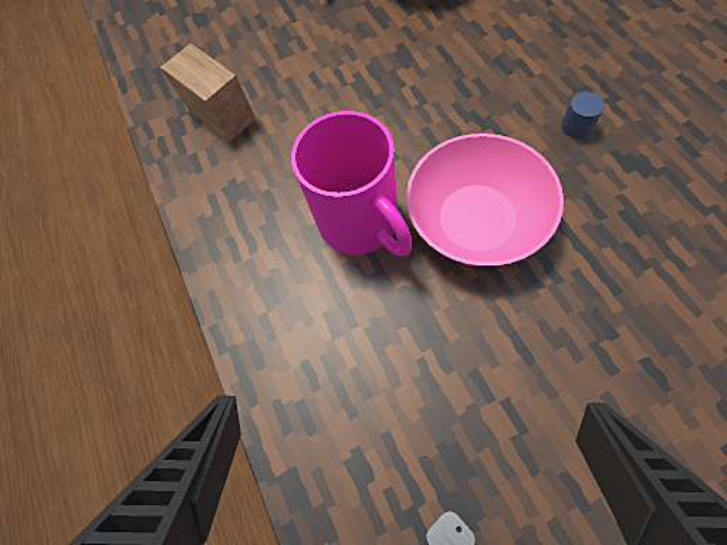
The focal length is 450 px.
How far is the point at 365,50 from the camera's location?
49.1cm

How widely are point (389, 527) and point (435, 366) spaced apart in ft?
0.38

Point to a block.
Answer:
(209, 91)

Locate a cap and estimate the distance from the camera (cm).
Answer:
[582,114], 39.5 cm

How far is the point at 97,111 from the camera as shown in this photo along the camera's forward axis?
1445mm

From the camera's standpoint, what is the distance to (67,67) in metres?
1.54

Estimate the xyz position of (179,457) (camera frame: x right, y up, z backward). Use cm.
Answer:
(-4.5, -4.5, -11.0)

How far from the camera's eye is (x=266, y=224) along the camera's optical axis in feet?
1.38

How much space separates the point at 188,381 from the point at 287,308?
80.9cm

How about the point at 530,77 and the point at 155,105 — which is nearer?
the point at 530,77

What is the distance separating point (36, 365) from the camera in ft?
3.72

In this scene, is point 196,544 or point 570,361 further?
point 570,361

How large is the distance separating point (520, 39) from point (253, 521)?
0.98m

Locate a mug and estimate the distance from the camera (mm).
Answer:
(348, 166), 397 mm

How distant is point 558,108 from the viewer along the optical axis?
0.44 m

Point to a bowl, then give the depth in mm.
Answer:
(484, 199), 402 mm

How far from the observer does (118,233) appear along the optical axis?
1.26 metres

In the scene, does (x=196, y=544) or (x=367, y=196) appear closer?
(x=196, y=544)

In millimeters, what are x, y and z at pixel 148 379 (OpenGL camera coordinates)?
(-517, -257, -1090)

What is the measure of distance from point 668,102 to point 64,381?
1297 millimetres

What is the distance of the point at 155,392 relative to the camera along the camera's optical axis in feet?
3.53
